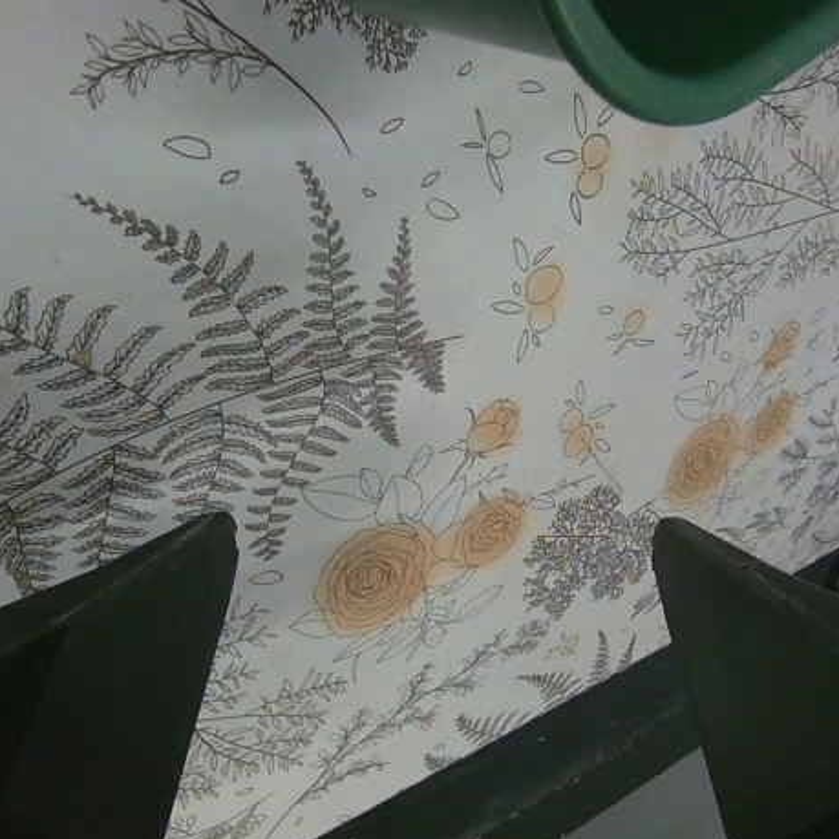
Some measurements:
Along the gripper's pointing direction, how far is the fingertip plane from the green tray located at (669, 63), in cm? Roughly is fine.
The green tray located at (669, 63) is 1 cm ahead.
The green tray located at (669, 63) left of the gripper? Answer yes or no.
No
